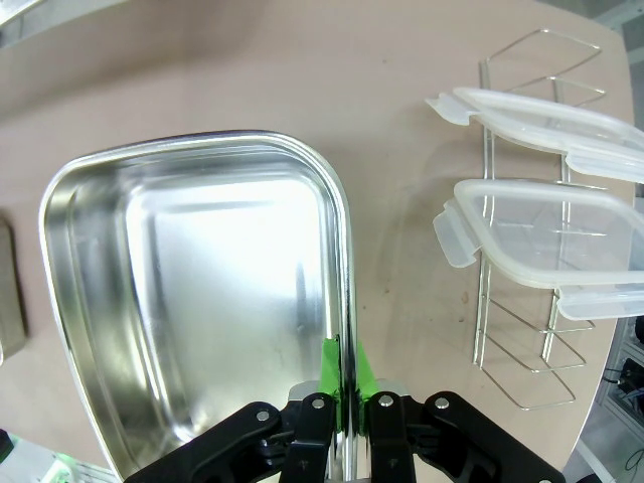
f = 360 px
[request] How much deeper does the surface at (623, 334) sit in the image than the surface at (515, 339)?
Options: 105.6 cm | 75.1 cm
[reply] 75.1 cm
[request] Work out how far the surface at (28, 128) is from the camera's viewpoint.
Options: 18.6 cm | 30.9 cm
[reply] 30.9 cm
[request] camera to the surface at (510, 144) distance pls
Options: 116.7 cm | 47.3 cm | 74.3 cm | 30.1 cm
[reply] 30.1 cm
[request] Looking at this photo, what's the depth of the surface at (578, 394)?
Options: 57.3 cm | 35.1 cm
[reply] 35.1 cm
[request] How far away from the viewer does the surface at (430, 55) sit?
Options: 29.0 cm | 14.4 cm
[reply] 29.0 cm
